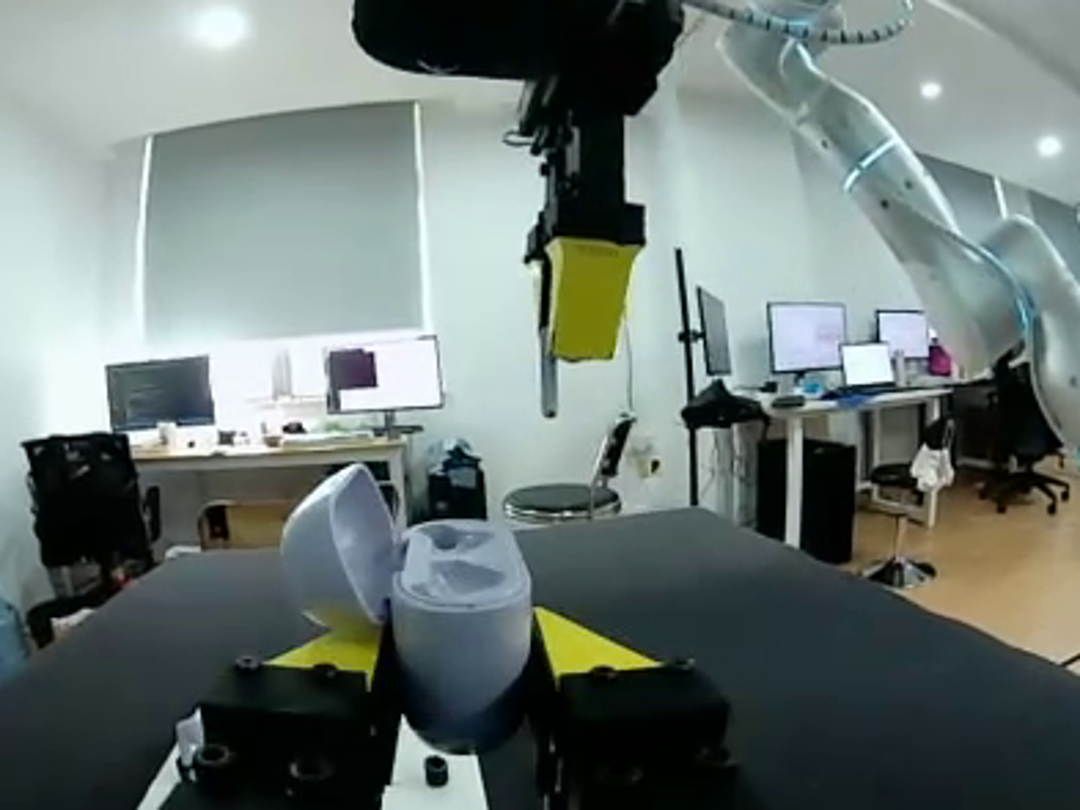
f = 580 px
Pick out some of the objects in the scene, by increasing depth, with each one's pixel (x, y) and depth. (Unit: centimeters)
black office chair: [545, 503]; 167.6 cm
black office chair: [897, 572]; 173.7 cm
black computer tower: [828, 498]; 205.1 cm
white desk: [792, 421]; 215.2 cm
computer monitor: [710, 308]; 223.6 cm
computer monitor: [864, 363]; 233.8 cm
computer monitor: [803, 336]; 246.7 cm
computer monitor: [141, 396]; 254.6 cm
computer monitor: [405, 374]; 268.4 cm
computer monitor: [905, 330]; 273.7 cm
gray window blind: [303, 223]; 281.8 cm

